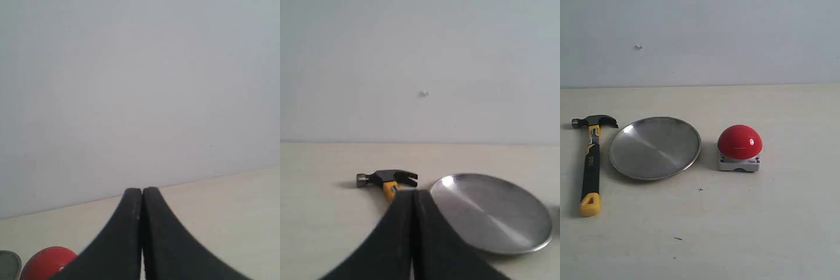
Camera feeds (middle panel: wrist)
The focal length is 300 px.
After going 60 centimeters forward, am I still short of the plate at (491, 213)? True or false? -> False
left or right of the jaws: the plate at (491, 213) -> Right
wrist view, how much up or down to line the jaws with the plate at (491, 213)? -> 22.8 centimeters down
